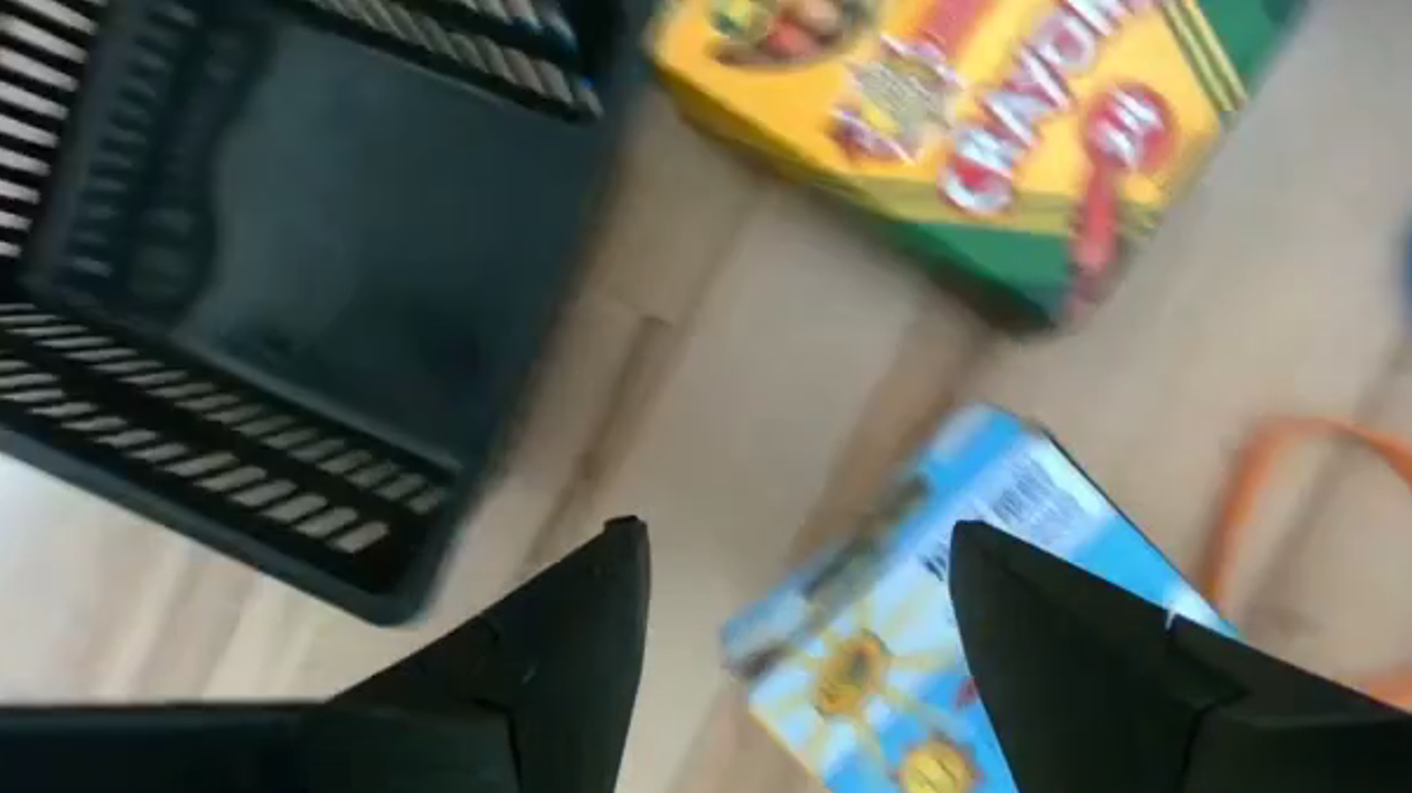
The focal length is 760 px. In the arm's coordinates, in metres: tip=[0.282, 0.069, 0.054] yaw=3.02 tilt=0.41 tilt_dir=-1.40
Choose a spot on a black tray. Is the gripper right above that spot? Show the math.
Black tray: at (257, 257)
Where the gripper would land: (817, 526)
Offset right in the image ≈ -0.131 m
Offset up in the image ≈ 0.063 m
Image right, in the arm's axes = (cos(yaw), sin(yaw)) = (cos(3.02), sin(3.02)) = (-0.993, 0.121)
Image up, in the arm's axes = (-sin(yaw), cos(yaw)) = (-0.121, -0.993)
Move = offset right × image right + offset up × image up = -0.131 × (-0.993, 0.121) + 0.063 × (-0.121, -0.993) = (0.122, -0.078) m
Goal = tip + move = (0.282, 0.069) + (0.122, -0.078) = (0.404, -0.009) m
Distance to move = √(0.122² + (-0.078)²) = 0.145 m
Lined up (within 0.02 m)? 0.145 ≥ 0.02, so no
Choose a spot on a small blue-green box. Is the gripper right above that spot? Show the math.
Small blue-green box: at (921, 669)
Where the gripper would land: (817, 526)
Offset right in the image ≈ 0.019 m
Offset up in the image ≈ -0.022 m
Image right, in the arm's axes = (cos(yaw), sin(yaw)) = (cos(3.02), sin(3.02)) = (-0.993, 0.121)
Image up, in the arm's axes = (-sin(yaw), cos(yaw)) = (-0.121, -0.993)
Move = offset right × image right + offset up × image up = 0.019 × (-0.993, 0.121) + (-0.022) × (-0.121, -0.993) = (-0.016, 0.024) m
Goal = tip + move = (0.282, 0.069) + (-0.016, 0.024) = (0.266, 0.093) m
Distance to move = √((-0.016)² + 0.024²) = 0.029 m
Lined up (within 0.02 m)? 0.029 ≥ 0.02, so no
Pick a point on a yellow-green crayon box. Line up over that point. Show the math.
Yellow-green crayon box: at (989, 116)
Where the gripper would land: (817, 526)
Offset right in the image ≈ 0.033 m
Offset up in the image ≈ 0.077 m
Image right, in the arm's axes = (cos(yaw), sin(yaw)) = (cos(3.02), sin(3.02)) = (-0.993, 0.121)
Image up, in the arm's axes = (-sin(yaw), cos(yaw)) = (-0.121, -0.993)
Move = offset right × image right + offset up × image up = 0.033 × (-0.993, 0.121) + 0.077 × (-0.121, -0.993) = (-0.042, -0.072) m
Goal = tip + move = (0.282, 0.069) + (-0.042, -0.072) = (0.240, -0.003) m
Distance to move = √((-0.042)² + (-0.072)²) = 0.083 m
Lined up already (within 0.02 m)? 0.083 ≥ 0.02, so no
